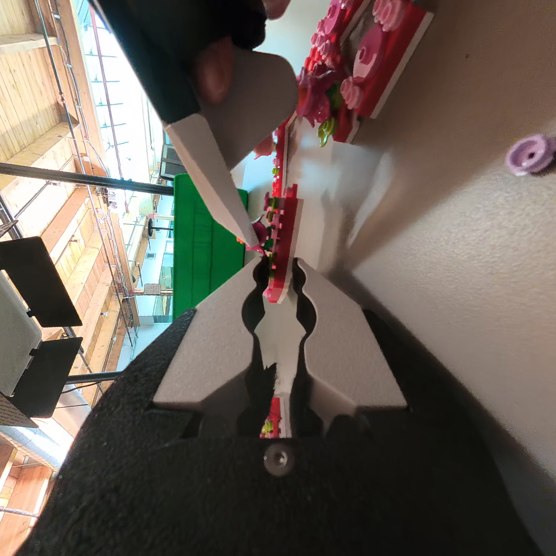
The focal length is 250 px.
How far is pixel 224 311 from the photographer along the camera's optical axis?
93 mm

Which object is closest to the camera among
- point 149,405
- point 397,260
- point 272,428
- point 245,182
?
point 149,405

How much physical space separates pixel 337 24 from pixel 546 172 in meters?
0.12

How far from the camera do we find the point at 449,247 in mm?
74

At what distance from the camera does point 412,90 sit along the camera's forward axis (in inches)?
3.61

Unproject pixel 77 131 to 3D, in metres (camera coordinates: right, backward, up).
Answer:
(-3.915, -4.977, 2.848)

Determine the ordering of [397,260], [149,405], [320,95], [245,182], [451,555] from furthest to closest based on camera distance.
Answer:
[245,182] > [320,95] > [397,260] > [149,405] > [451,555]

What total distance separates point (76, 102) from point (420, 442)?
22.301 ft

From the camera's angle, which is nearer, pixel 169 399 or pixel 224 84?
pixel 169 399

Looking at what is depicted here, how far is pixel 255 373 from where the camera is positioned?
7.5cm

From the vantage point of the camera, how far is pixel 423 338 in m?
0.08

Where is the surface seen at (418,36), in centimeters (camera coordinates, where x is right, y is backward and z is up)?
(4.8, -8.9, 8.2)

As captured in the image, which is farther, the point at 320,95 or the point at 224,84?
the point at 320,95

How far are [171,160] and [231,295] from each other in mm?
1768

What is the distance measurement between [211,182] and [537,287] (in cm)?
10.8

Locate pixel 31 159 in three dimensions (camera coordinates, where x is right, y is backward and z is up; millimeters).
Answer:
(-3620, -3729, 1736)

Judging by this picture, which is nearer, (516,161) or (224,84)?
(516,161)

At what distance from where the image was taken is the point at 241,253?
391mm

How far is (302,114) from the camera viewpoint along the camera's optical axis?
127 mm

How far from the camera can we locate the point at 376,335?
0.275ft

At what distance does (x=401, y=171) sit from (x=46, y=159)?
5753mm

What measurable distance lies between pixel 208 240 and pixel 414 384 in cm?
34.2

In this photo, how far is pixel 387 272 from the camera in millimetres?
98
